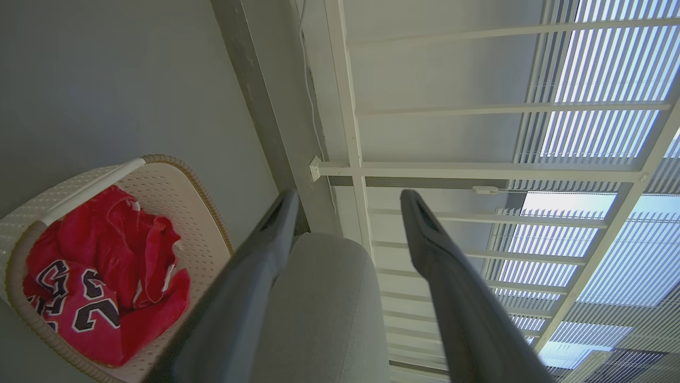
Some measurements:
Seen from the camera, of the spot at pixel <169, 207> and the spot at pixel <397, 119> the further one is the spot at pixel <397, 119>.
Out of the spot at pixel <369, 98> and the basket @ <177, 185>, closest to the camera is the basket @ <177, 185>.
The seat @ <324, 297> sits 0.609 m from the camera.
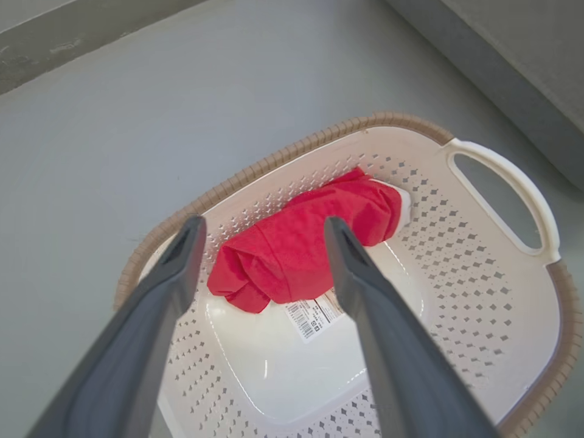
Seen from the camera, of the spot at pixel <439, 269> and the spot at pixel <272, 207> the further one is the spot at pixel <439, 269>.
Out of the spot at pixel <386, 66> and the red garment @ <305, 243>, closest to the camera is the red garment @ <305, 243>.
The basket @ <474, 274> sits 0.290 m from the camera.
